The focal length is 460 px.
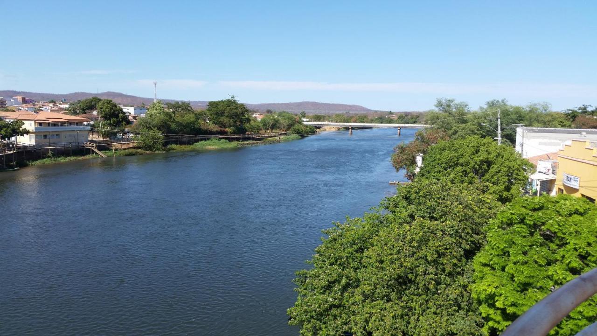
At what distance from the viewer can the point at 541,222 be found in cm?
1157

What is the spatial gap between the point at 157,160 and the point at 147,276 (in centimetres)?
3605

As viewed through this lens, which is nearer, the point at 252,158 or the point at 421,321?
the point at 421,321

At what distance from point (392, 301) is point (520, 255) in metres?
3.54

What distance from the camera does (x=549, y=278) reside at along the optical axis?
1023 centimetres

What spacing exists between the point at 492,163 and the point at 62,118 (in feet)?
169

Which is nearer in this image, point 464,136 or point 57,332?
point 57,332

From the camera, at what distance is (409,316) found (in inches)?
470

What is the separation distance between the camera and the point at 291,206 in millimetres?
30969

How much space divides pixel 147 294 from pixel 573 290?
59.3 feet

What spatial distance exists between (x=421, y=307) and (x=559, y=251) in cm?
352

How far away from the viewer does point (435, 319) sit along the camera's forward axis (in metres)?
11.2

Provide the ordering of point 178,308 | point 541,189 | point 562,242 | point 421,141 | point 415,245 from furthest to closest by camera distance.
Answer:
point 421,141 → point 541,189 → point 178,308 → point 415,245 → point 562,242

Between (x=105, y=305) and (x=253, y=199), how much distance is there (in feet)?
56.1

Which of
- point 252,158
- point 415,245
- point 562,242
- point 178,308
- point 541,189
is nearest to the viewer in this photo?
point 562,242

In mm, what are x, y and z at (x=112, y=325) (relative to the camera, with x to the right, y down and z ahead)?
(-6343, 5372, 15727)

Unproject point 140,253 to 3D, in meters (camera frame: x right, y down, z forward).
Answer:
(-7.55, 4.09, 22.03)

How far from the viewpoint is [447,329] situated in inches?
430

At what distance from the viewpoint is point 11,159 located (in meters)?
45.9

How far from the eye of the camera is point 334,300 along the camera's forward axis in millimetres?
13109

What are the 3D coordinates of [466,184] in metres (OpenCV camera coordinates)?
(7.69, 0.74, 21.14)

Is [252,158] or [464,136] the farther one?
[252,158]

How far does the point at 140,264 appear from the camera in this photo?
20.8 metres
